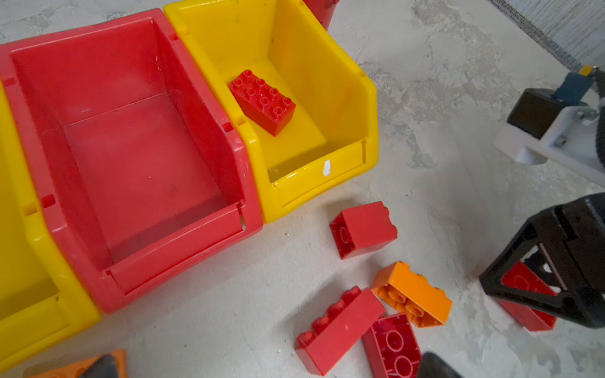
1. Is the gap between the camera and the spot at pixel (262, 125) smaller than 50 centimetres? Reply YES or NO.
YES
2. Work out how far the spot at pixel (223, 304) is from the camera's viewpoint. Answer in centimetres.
22.8 centimetres
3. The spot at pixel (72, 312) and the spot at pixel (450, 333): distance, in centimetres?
27.9 centimetres
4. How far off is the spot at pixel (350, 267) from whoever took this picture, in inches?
10.5 inches
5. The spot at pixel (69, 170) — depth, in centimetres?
20.6 centimetres
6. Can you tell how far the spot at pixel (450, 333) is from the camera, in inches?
10.4 inches
